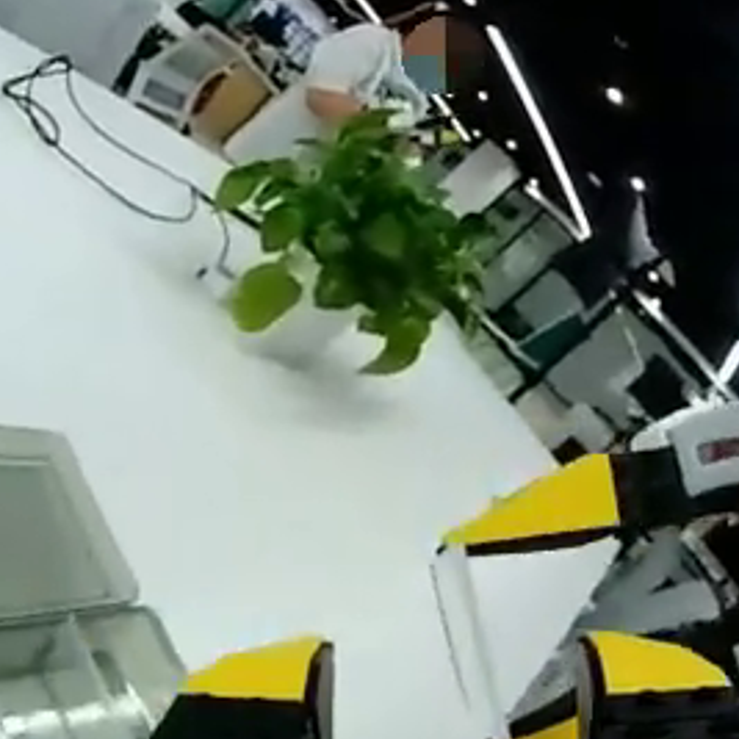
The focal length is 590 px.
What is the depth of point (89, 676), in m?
0.222
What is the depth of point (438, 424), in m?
1.077
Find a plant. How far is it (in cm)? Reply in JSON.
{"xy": [341, 208], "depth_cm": 62.3}
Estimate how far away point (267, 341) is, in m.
0.676
